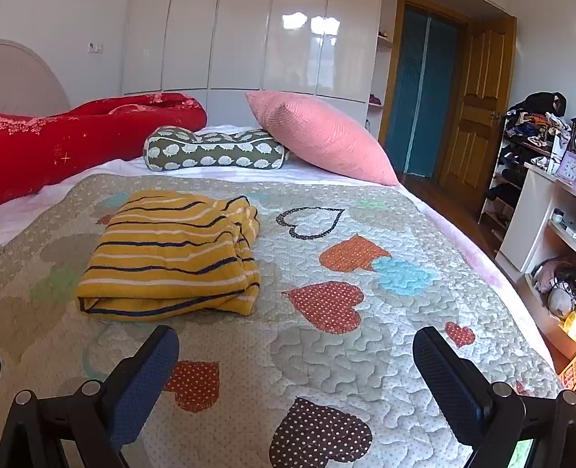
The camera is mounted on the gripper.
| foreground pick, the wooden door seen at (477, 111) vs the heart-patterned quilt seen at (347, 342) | the heart-patterned quilt |
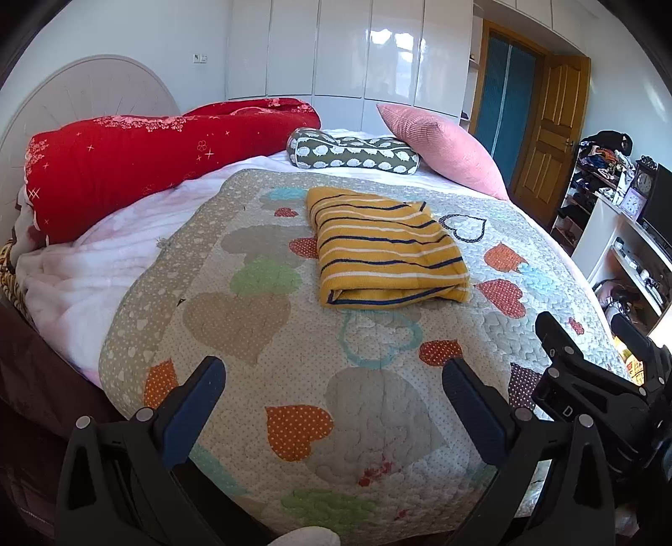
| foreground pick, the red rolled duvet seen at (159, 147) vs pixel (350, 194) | pixel (350, 194) |
